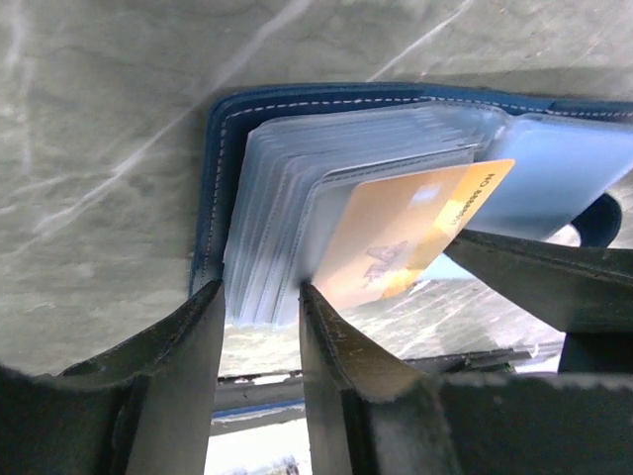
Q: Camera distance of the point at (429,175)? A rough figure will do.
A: The point at (429,175) sits about 12cm away.
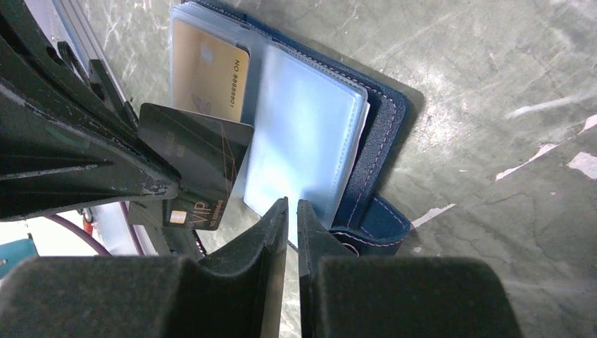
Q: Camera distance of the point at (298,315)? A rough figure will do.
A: The point at (298,315) sits about 19cm away.
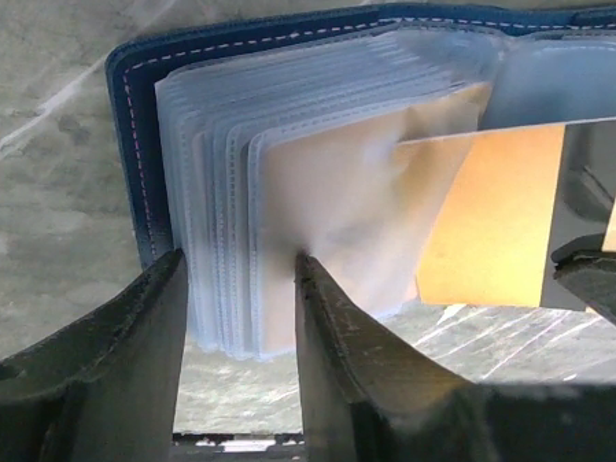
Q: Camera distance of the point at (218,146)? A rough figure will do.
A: The point at (218,146) sits about 11cm away.
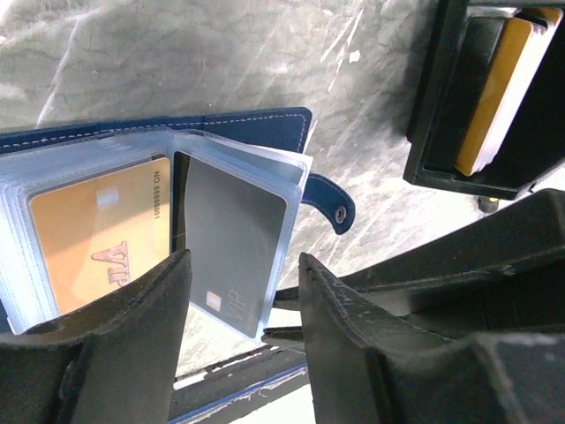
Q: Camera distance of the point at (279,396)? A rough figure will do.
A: The point at (279,396) sits about 45cm away.
